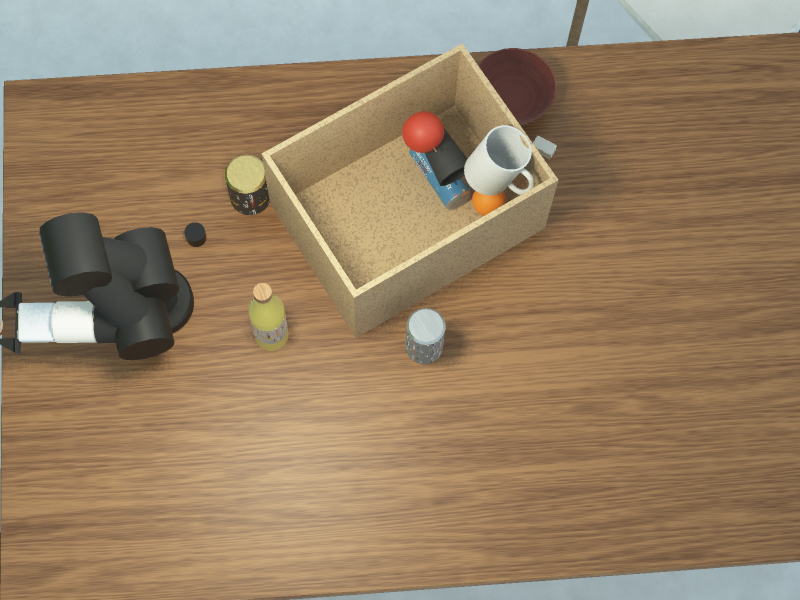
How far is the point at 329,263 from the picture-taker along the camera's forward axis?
2554 mm

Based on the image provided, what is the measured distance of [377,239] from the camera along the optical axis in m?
2.778

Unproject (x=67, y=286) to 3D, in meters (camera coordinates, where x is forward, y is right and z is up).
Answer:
(2.402, -0.517, 0.021)

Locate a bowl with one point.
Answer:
[521,82]

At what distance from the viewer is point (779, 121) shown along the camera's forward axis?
2.868 metres

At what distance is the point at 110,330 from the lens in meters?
2.541

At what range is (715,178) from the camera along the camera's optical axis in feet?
9.283

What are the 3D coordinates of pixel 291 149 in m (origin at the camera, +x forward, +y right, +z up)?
(2.621, -0.184, 0.256)

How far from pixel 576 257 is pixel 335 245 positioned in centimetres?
43.4

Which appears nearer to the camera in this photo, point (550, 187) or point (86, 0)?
point (550, 187)

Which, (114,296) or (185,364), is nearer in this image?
(114,296)

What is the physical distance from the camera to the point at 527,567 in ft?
8.511

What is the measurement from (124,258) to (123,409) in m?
0.331

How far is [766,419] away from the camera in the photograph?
2.683 metres

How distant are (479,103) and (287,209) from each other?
39.0 cm

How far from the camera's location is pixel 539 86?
2.870 m

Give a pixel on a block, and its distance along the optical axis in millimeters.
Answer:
(544,147), 2822 millimeters

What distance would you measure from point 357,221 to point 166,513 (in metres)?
0.621

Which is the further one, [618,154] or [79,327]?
[618,154]
